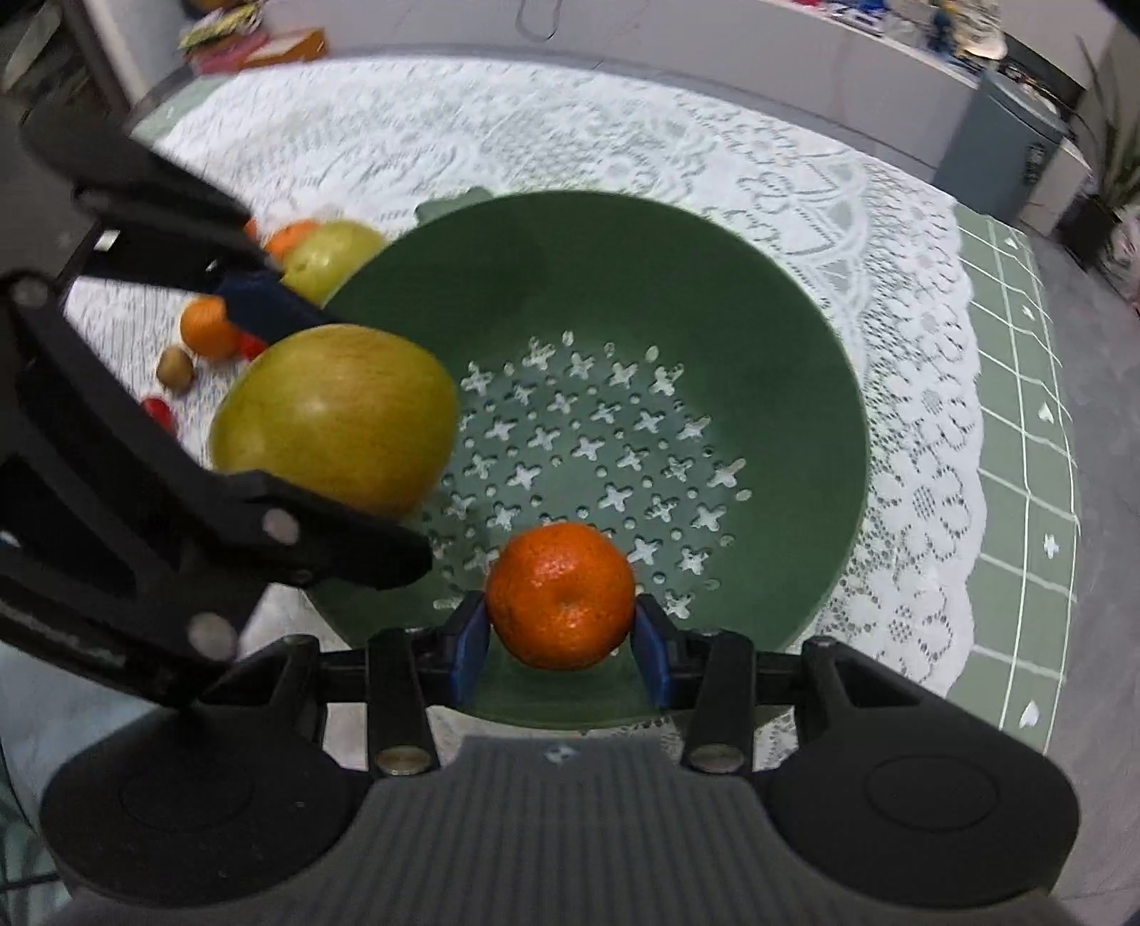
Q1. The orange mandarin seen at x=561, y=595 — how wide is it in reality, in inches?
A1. 1.5 in

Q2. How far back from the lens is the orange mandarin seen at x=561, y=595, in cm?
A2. 12.7 cm

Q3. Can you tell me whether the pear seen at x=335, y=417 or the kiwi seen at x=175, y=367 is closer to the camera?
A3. The pear

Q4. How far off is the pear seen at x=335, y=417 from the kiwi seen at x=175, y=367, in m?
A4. 0.231 m

